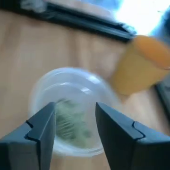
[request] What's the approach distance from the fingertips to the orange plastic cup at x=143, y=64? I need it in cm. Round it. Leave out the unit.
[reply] 15
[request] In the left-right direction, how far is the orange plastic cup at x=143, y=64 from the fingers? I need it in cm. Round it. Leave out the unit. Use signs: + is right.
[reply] +12
